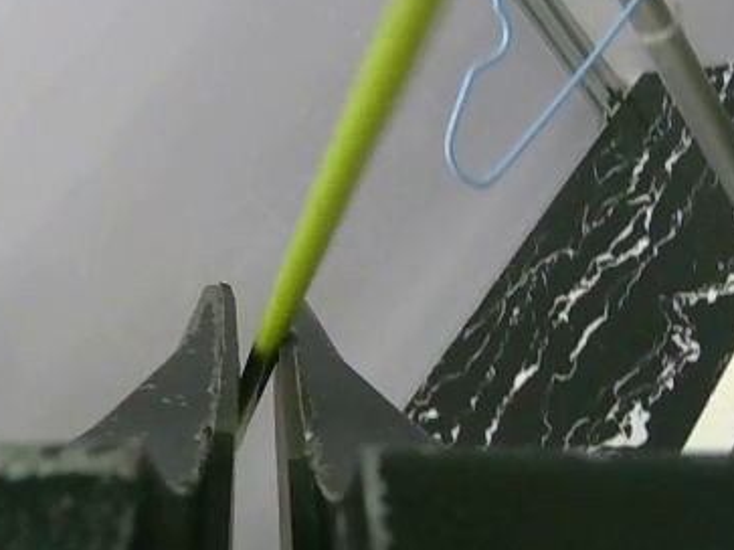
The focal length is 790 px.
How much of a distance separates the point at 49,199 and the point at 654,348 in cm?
52.6

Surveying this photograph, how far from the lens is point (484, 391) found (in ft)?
2.518

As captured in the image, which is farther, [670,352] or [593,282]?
[593,282]

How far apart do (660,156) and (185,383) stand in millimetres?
808

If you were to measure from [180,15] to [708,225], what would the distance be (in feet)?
1.668

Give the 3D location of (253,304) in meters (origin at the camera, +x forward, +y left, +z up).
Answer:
(0.790, 0.114, -0.029)

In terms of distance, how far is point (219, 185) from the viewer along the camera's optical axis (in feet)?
2.469

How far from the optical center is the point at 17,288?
26.34 inches

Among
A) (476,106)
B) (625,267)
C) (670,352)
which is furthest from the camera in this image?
(476,106)

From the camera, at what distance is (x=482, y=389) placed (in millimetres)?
772

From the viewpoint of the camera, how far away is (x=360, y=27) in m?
0.807

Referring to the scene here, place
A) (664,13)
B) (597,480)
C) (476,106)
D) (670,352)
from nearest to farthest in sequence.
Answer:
(597,480)
(664,13)
(670,352)
(476,106)

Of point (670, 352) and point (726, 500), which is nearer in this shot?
point (726, 500)

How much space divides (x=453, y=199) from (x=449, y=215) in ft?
0.061

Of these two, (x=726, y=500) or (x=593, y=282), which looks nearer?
(x=726, y=500)

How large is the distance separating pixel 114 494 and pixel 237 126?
73.8cm

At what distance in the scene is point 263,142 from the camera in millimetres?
769

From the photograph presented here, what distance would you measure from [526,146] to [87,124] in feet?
1.656

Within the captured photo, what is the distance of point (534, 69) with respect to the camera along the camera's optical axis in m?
0.934

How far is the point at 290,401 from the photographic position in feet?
0.328

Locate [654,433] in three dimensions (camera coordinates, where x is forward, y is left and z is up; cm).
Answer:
(62.8, -21.1, -11.7)

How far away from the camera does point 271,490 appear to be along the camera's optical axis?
2.720 ft

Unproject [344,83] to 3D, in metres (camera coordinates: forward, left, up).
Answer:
(0.808, 0.024, 0.197)
